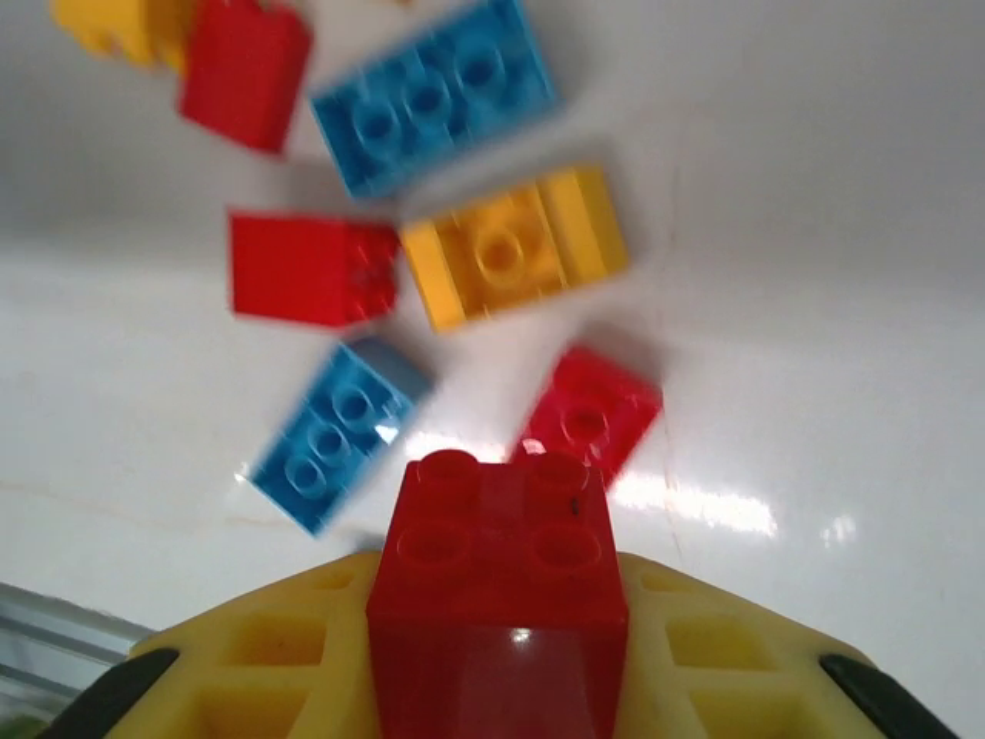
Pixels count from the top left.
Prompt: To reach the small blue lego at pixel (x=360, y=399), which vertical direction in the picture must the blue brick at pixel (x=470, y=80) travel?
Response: down

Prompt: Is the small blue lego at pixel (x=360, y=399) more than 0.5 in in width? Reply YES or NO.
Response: YES

